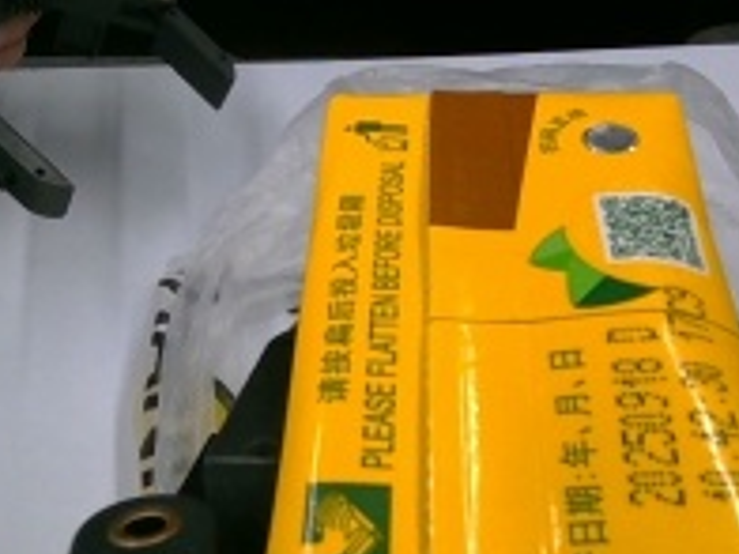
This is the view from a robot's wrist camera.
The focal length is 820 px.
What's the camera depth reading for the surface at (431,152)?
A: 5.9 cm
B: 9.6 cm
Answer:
B
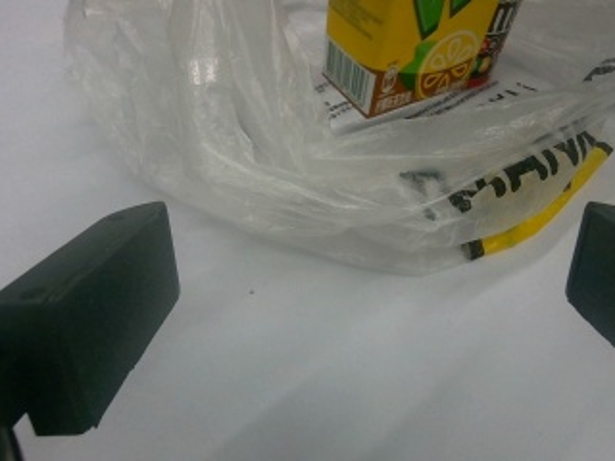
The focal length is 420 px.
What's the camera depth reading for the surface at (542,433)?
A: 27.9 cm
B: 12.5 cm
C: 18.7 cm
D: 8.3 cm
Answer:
B
